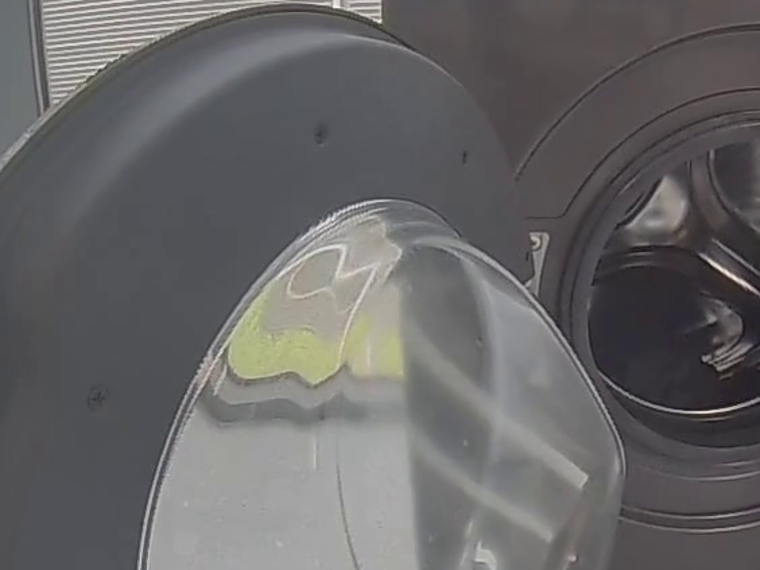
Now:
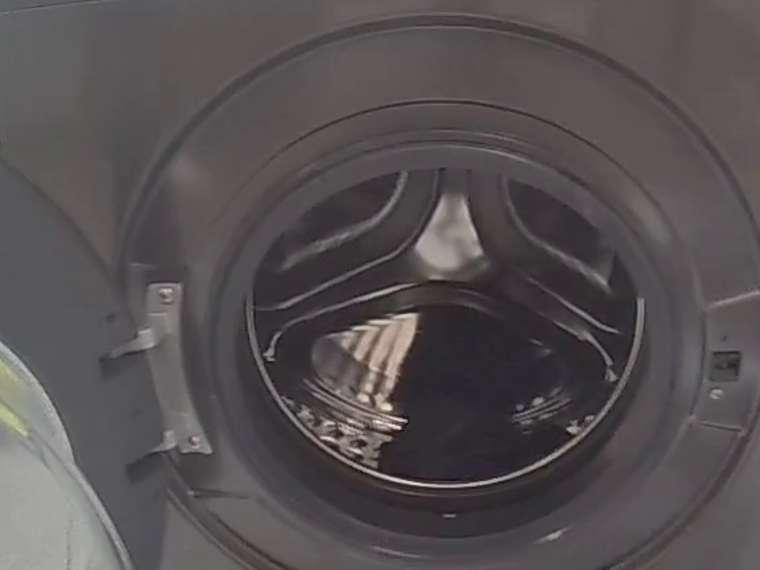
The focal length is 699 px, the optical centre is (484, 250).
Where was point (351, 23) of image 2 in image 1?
[719, 25]
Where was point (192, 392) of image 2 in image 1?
hidden
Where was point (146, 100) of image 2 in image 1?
[545, 76]
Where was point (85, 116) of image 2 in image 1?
[486, 86]
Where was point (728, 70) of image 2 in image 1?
out of view
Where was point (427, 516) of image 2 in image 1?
[700, 435]
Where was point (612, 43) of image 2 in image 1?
out of view
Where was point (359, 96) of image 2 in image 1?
[715, 82]
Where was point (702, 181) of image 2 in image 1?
out of view
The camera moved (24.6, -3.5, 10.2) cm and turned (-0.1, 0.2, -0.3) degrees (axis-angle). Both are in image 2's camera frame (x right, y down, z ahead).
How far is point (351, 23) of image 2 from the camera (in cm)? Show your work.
Match in image 1: (719, 25)
Lens distortion: too large to triangulate
Estimated depth ≈ 38.2 cm
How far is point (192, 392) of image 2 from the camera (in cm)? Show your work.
Match in image 1: hidden, so can't triangulate
Estimated depth ≈ 46.1 cm
